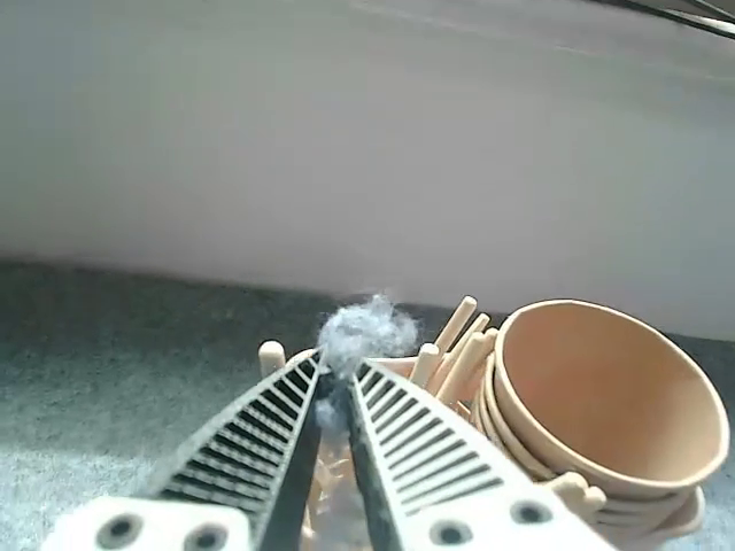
the spot at pixel (664, 127) range from camera (inches):
14.6
depth to the spot at pixel (102, 308) (inches):
16.5
camera-nearest of the spot at pixel (177, 483) and the spot at pixel (132, 294):
spot at pixel (177, 483)
